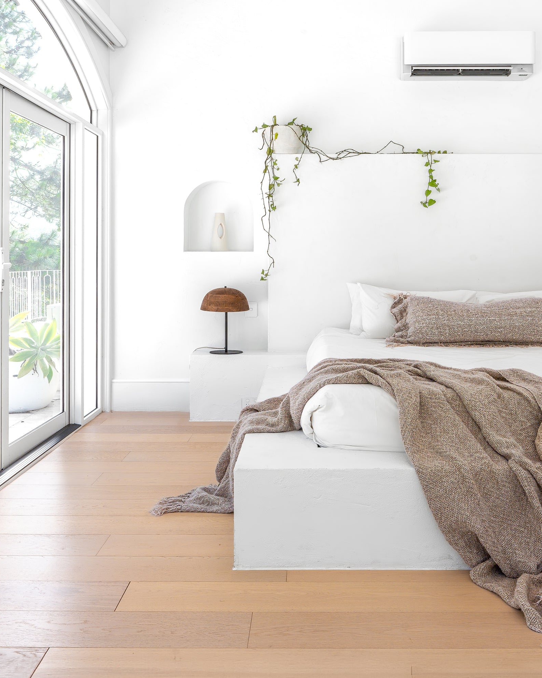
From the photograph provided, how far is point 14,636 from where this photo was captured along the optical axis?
177 centimetres

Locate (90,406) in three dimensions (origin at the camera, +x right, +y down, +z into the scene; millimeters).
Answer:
(-1185, 441, 4358)

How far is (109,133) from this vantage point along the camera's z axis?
4325 millimetres

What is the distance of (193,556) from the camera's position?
2289 mm

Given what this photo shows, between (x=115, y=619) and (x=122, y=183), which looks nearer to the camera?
(x=115, y=619)

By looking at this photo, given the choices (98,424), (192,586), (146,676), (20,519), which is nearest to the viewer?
(146,676)

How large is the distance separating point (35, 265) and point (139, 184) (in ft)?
3.74

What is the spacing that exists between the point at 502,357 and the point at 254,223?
2.04 metres

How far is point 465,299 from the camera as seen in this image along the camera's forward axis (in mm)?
3920

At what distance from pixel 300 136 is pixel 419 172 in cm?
80

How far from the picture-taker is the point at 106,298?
4.40m

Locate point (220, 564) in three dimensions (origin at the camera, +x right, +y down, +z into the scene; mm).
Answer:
(-167, 742, 2230)

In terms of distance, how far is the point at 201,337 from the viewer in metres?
4.49

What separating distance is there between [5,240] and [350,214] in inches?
83.3

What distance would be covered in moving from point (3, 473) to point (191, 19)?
306cm

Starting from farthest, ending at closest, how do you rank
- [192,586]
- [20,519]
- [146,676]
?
1. [20,519]
2. [192,586]
3. [146,676]

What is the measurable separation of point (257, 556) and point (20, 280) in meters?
1.96

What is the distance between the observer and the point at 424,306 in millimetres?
3632

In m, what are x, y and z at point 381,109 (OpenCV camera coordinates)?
(0.72, -1.51, 4.31)

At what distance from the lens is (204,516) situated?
2651 millimetres

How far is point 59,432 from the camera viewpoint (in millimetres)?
3926

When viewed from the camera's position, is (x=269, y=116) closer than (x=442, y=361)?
No

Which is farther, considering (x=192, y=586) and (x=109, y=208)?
(x=109, y=208)
